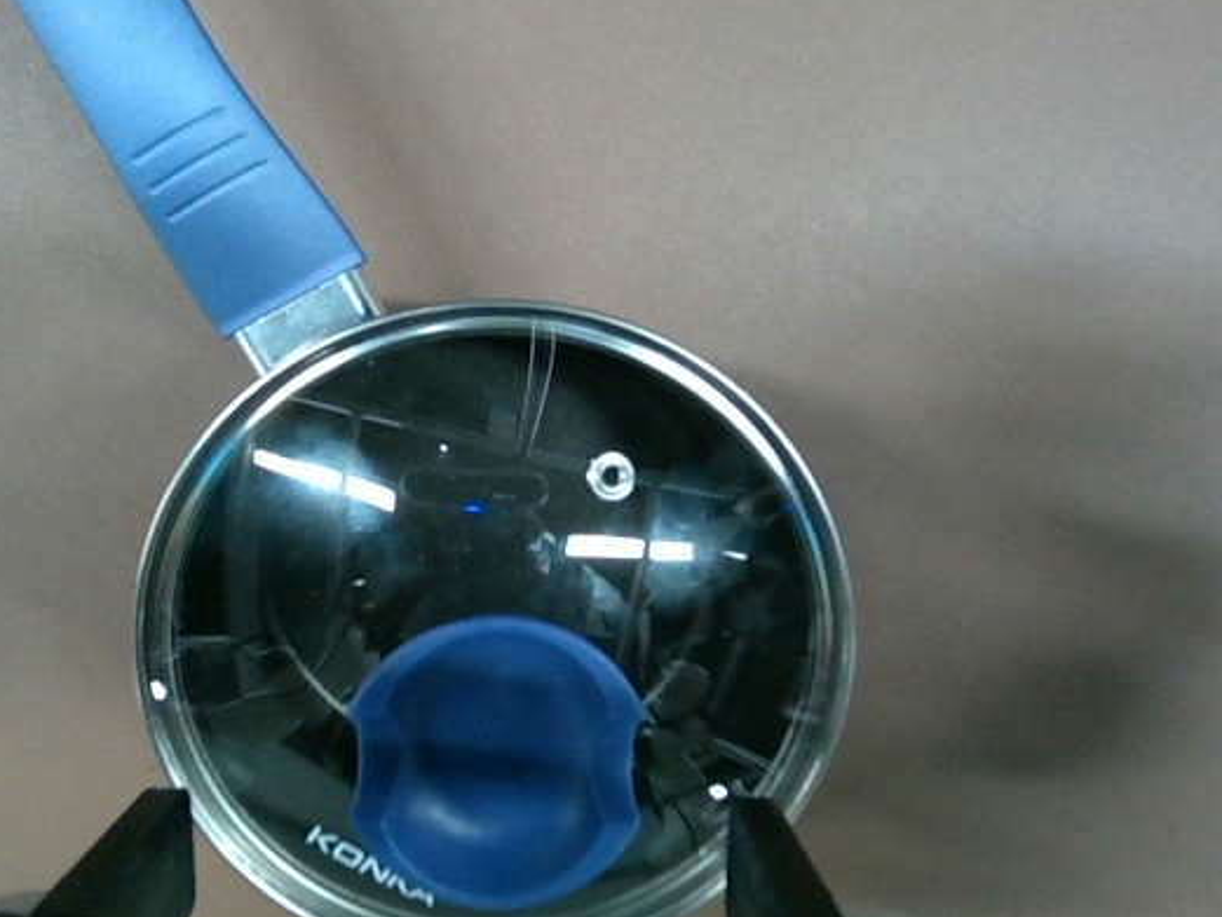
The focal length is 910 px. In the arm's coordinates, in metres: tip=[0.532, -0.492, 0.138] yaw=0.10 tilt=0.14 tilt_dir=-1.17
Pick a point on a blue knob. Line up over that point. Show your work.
Blue knob: at (496, 758)
Where the gripper would land: (463, 804)
Gap right in the picture ≈ 0.007 m
Gap up in the picture ≈ 0.008 m
Picture right, in the arm's axes = (cos(yaw), sin(yaw)) = (cos(0.10), sin(0.10)) = (0.995, 0.100)
Picture up, in the arm's axes = (-sin(yaw), cos(yaw)) = (-0.100, 0.995)
Move = gap right × picture right + gap up × picture up = 0.007 × (0.995, 0.100) + 0.008 × (-0.100, 0.995) = (0.006, 0.009) m
Goal = tip + move = (0.532, -0.492) + (0.006, 0.009) = (0.538, -0.483) m
Distance to move = √(0.006² + 0.009²) = 0.011 m
Lined up before the move (within 0.02 m)? 0.011 < 0.02, so yes
